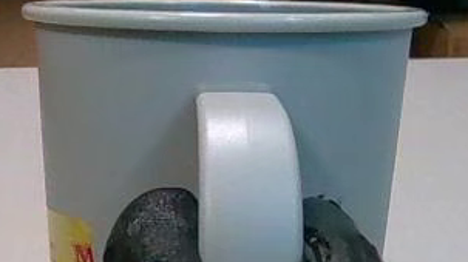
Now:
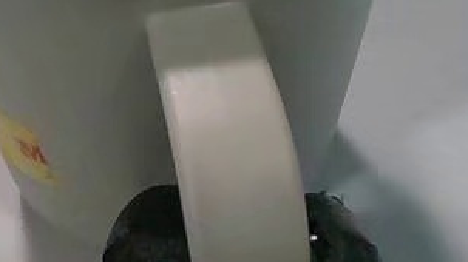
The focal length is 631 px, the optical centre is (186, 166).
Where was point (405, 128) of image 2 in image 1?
out of view
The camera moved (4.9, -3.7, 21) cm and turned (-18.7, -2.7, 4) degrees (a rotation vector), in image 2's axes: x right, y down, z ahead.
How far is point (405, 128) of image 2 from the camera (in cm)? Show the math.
Same point in image 1: out of view, so can't triangulate
Estimated depth ≈ 16.3 cm
